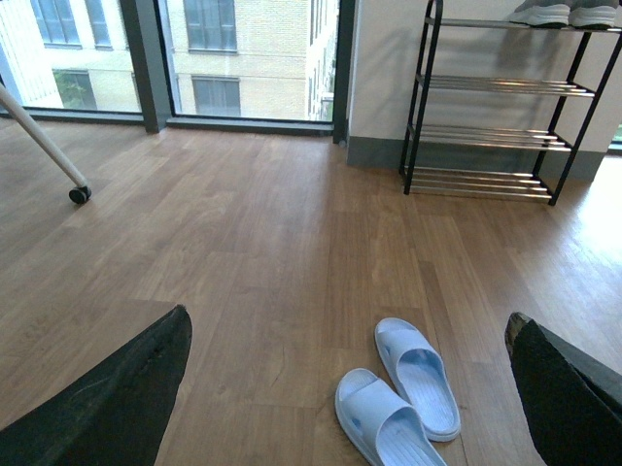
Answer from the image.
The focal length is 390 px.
the point at [601, 394]-the point at [139, 155] closer to camera	The point at [601, 394].
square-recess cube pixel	Can't see any square-recess cube.
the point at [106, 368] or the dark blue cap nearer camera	No dark blue cap in view.
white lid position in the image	Not in frame.
depth at the caster	1192 mm.
